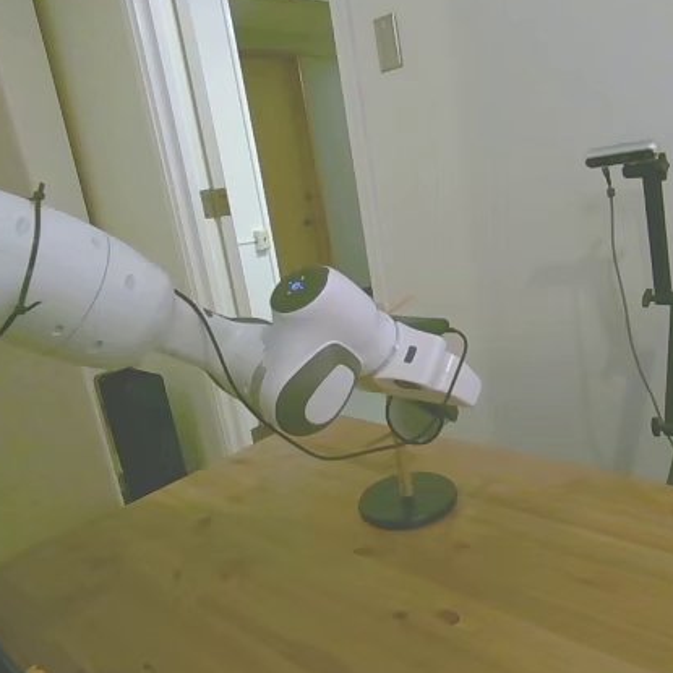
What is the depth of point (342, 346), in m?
0.679
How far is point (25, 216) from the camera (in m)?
0.453
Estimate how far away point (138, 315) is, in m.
0.506
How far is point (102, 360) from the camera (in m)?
0.511
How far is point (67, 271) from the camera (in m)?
0.464
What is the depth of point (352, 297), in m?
0.677
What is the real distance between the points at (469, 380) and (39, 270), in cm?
46.6
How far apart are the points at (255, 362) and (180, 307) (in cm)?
9.5
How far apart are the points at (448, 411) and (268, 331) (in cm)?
27.8
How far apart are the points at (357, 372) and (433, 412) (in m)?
0.240
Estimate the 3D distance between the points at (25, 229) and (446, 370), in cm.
44.4
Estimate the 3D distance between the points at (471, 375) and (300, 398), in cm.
21.9
